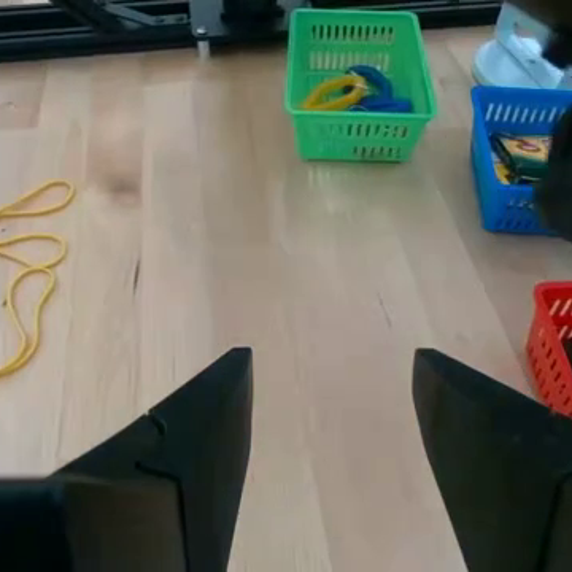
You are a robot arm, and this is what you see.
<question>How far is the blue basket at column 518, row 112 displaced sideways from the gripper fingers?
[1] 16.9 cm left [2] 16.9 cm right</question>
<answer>[2]</answer>
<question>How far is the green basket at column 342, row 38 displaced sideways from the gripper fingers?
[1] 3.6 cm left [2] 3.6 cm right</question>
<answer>[2]</answer>
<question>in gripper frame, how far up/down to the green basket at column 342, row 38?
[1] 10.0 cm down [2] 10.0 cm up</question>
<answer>[2]</answer>
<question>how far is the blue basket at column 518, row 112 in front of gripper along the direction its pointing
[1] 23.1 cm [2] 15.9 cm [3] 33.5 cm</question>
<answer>[3]</answer>
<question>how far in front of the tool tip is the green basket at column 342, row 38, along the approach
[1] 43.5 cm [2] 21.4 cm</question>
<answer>[1]</answer>
